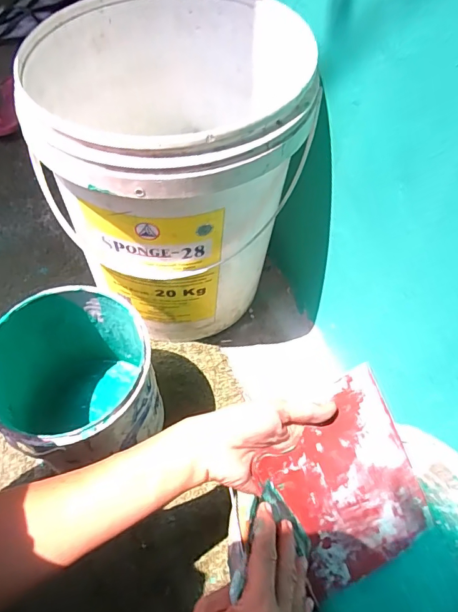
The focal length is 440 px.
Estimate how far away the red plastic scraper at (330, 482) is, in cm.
40.2
